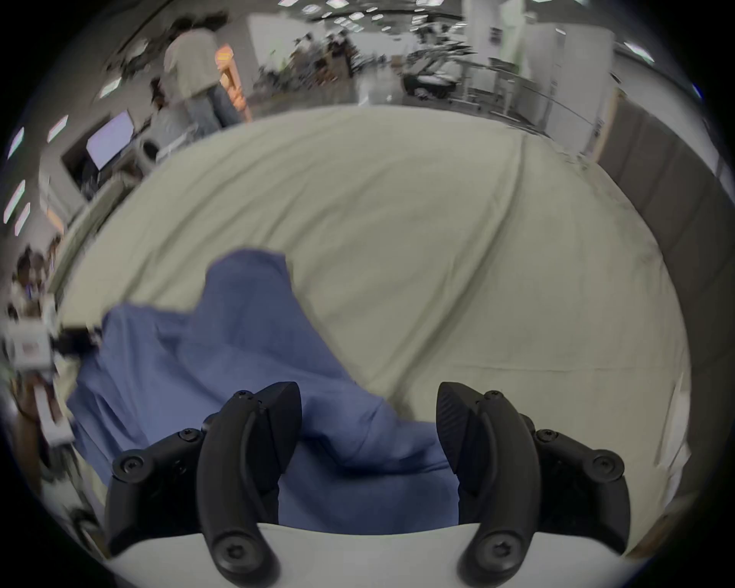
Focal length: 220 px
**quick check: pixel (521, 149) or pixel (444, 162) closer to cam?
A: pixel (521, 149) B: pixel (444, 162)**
B

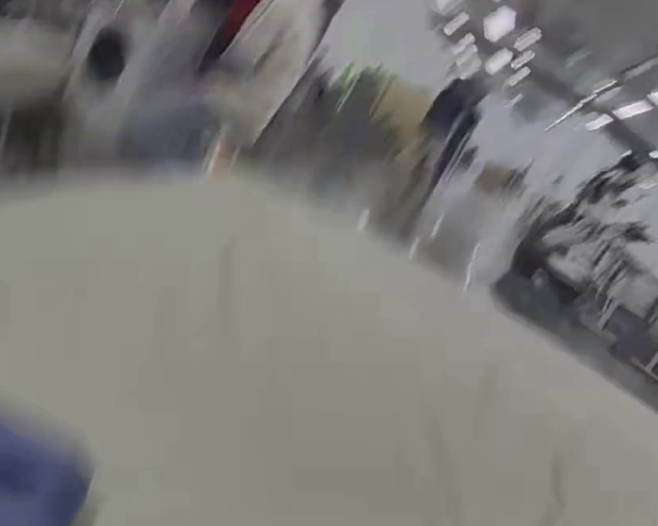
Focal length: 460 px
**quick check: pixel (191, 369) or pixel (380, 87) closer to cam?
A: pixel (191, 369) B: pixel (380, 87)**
A

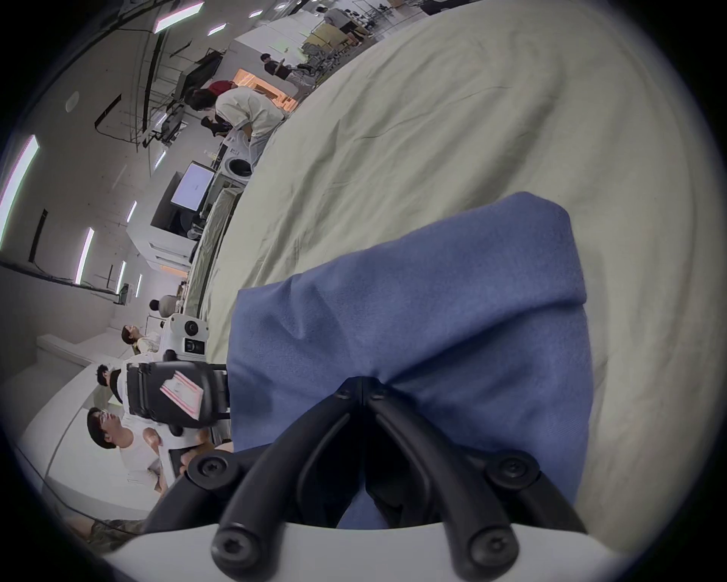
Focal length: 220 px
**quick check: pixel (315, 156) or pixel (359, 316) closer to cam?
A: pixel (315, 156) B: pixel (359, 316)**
B

